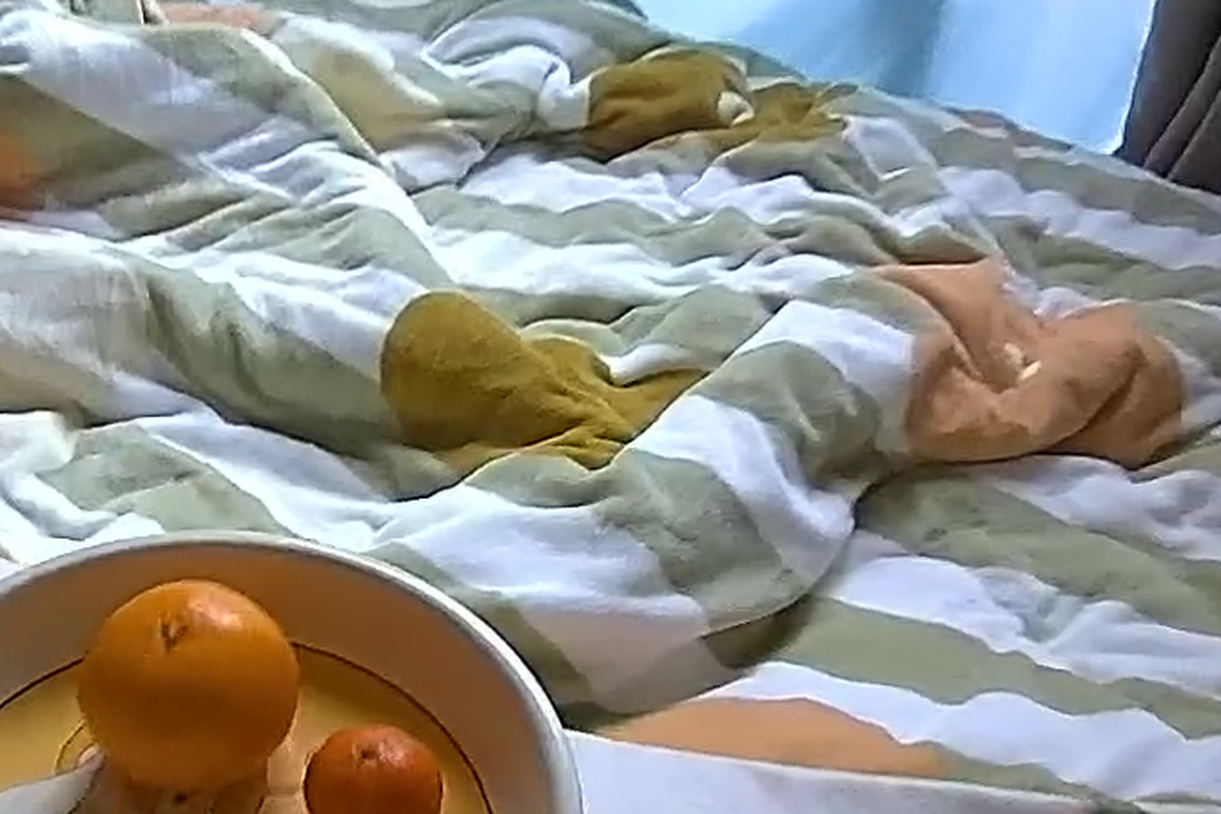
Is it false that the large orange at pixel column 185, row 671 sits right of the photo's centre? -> yes
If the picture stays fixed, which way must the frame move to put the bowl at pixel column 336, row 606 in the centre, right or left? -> left
